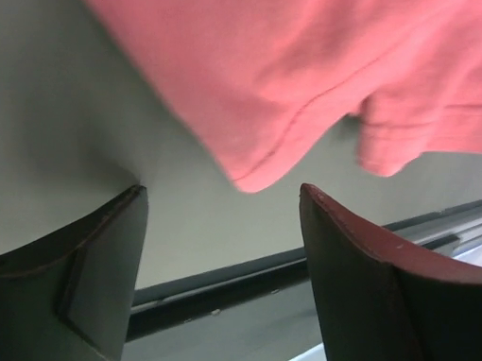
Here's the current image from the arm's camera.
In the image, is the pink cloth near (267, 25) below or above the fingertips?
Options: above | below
above

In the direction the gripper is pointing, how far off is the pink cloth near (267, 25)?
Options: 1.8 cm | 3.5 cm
3.5 cm

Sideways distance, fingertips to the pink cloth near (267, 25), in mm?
16 mm right

